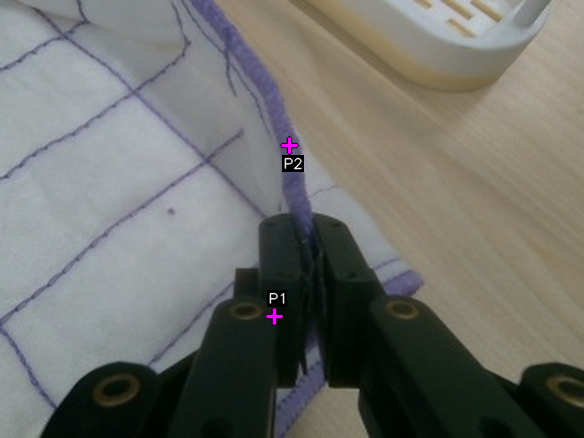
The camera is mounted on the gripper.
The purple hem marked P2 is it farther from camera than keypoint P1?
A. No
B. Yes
B
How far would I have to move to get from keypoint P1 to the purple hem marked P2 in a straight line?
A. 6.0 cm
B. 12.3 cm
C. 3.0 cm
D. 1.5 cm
A
